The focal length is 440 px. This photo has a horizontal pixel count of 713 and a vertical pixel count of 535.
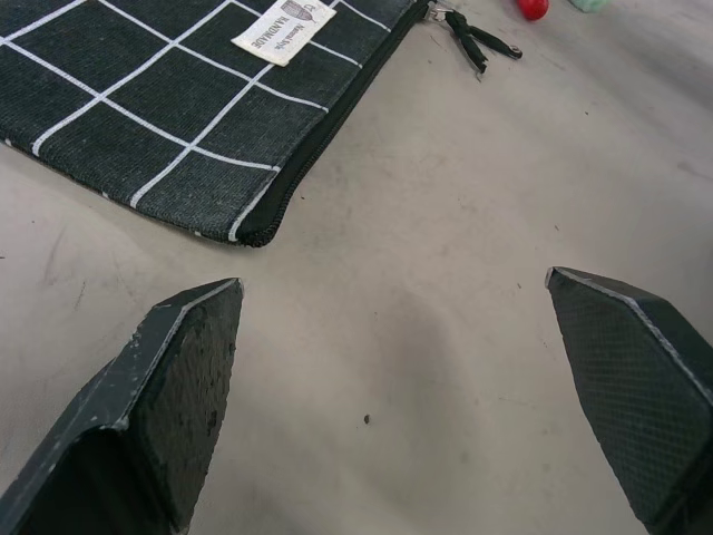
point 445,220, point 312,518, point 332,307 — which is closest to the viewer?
point 312,518

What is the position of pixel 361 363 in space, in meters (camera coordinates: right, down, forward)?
(0.001, 0.027, 0.123)

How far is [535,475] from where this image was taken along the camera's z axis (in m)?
0.119

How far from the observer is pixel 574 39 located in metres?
0.280

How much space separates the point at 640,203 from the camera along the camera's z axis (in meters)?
0.202

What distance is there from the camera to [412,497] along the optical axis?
109 mm

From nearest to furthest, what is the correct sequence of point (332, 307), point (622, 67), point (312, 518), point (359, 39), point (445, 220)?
point (312, 518), point (332, 307), point (445, 220), point (359, 39), point (622, 67)

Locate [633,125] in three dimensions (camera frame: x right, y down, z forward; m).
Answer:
(0.153, -0.080, 0.241)

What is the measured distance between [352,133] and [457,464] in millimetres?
123

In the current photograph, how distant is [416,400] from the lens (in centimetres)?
12.2

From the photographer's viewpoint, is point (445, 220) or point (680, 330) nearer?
point (680, 330)

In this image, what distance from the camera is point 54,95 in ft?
0.425

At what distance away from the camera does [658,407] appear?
0.064 m

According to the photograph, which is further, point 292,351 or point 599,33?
point 599,33

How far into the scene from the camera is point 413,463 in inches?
4.45

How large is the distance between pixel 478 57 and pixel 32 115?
196mm

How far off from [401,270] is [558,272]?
0.056 metres

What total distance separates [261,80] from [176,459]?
0.453ft

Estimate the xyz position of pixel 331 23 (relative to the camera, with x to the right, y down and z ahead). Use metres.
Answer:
(-0.012, -0.111, 0.197)

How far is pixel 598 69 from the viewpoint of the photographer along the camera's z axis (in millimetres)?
266

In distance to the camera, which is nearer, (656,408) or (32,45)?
(656,408)

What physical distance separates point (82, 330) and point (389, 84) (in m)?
0.158

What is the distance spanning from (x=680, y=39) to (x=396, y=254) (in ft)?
1.094
